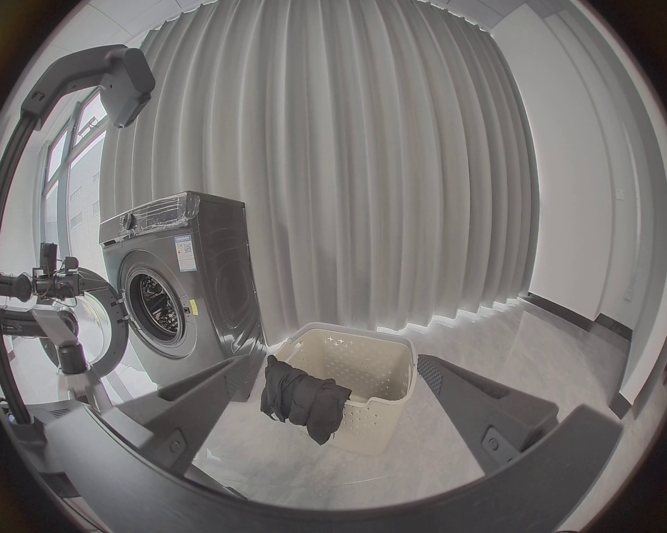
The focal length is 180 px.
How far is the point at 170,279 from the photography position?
47.0 cm

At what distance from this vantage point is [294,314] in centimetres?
99.7

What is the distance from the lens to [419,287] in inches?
41.21

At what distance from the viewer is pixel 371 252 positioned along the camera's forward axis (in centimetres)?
91.6

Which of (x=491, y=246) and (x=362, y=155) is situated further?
(x=491, y=246)

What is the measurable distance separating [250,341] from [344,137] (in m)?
1.104

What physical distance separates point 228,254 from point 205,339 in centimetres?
33.1

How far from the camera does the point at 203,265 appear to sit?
0.483 meters

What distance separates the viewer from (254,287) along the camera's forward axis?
34.85 inches

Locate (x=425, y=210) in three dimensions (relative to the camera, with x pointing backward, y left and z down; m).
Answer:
(-0.926, -0.516, -0.314)

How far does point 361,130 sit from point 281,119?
40.4 centimetres

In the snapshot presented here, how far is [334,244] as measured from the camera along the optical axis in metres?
0.908

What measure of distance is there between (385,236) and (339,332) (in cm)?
58.7

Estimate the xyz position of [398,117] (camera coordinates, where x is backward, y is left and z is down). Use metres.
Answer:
(-0.761, -0.347, -0.796)

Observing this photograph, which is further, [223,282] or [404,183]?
[404,183]

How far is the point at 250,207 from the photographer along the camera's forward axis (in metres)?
0.812

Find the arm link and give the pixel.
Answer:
(105, 77)
